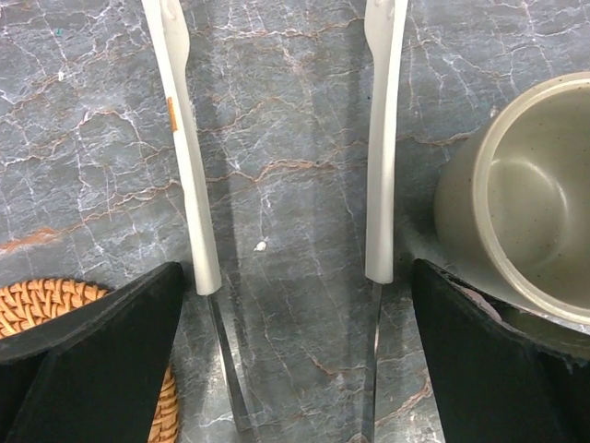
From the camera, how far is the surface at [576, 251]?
13.9 cm
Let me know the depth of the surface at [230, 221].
15.5 cm
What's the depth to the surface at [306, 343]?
15.0 cm
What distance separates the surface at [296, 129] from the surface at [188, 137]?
4.4 cm
